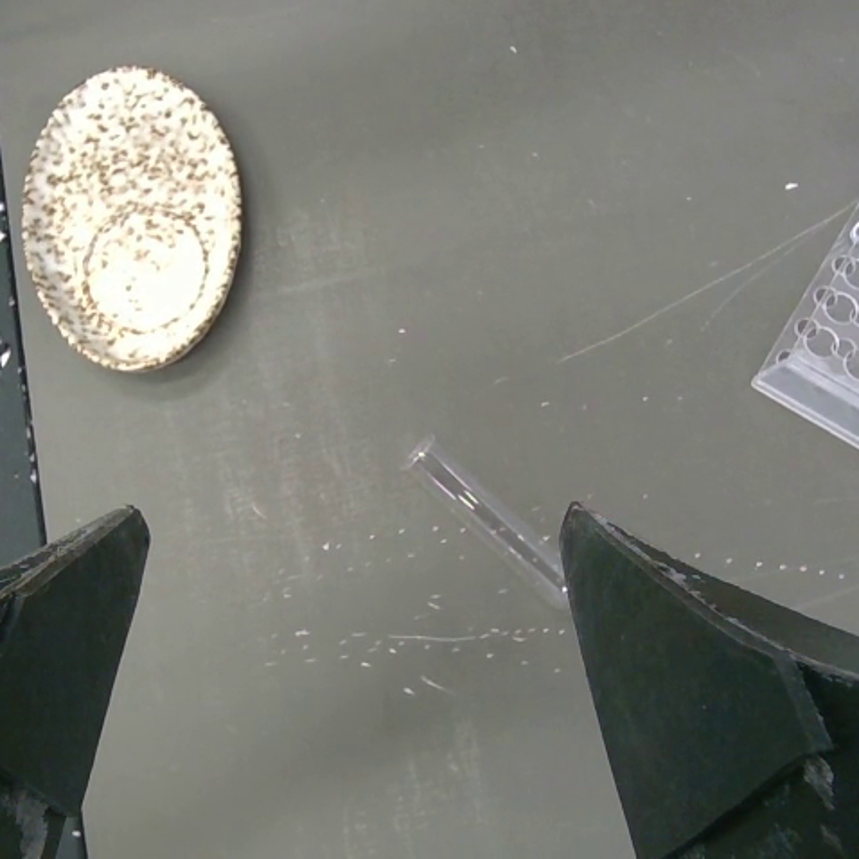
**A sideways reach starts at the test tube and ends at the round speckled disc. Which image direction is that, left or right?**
left

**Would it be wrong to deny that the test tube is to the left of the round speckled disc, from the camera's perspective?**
no

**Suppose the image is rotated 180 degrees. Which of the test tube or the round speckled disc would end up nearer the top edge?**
the test tube

